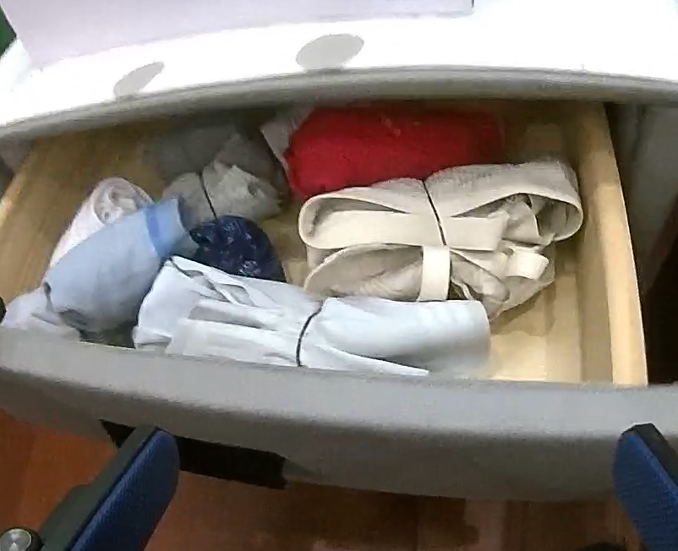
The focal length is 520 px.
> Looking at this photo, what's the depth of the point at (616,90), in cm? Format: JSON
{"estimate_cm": 17.5}
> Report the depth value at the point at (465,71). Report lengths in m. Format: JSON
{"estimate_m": 0.190}
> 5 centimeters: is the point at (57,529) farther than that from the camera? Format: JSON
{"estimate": true}
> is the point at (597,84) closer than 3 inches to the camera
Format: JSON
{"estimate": false}
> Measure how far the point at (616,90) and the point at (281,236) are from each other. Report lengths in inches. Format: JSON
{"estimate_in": 7.7}
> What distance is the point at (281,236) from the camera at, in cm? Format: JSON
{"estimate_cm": 30.0}
